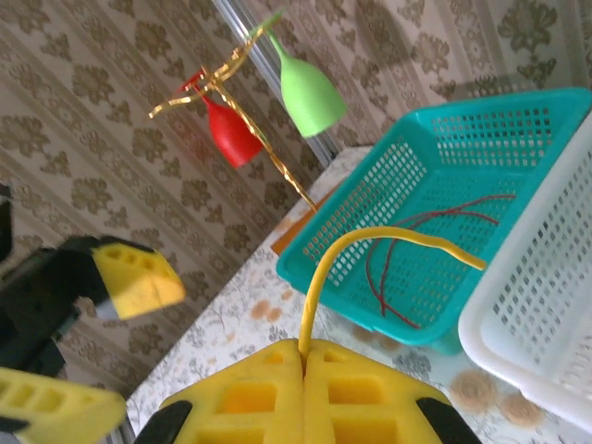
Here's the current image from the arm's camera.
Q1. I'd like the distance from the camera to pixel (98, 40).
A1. approx. 627 mm

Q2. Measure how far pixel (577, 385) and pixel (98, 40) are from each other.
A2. approx. 810 mm

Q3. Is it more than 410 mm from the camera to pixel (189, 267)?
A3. yes

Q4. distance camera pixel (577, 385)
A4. approx. 297 mm

